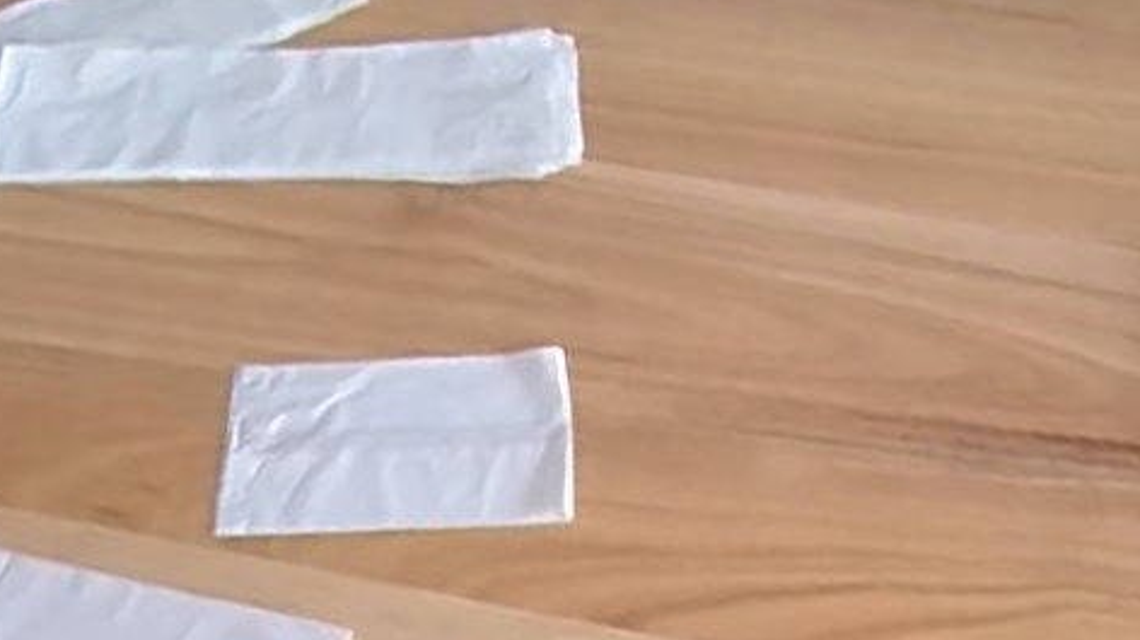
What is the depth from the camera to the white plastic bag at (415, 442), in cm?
52.8
